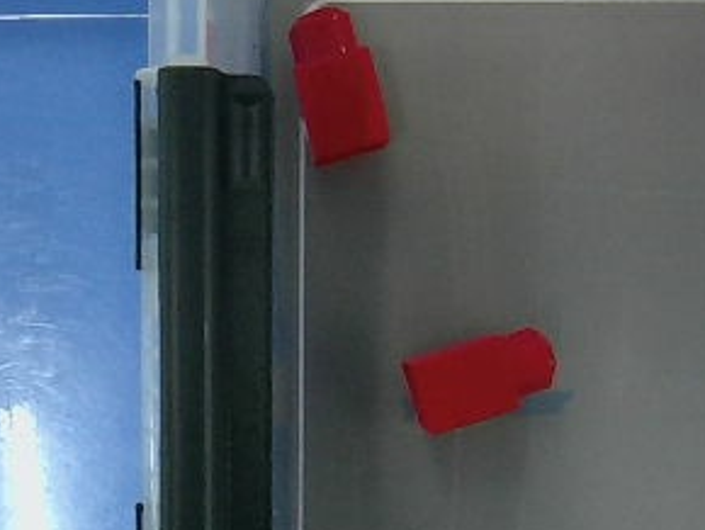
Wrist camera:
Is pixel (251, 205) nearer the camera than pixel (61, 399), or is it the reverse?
pixel (251, 205)
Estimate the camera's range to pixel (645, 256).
around 19.3 inches
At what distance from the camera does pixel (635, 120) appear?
around 19.3 inches
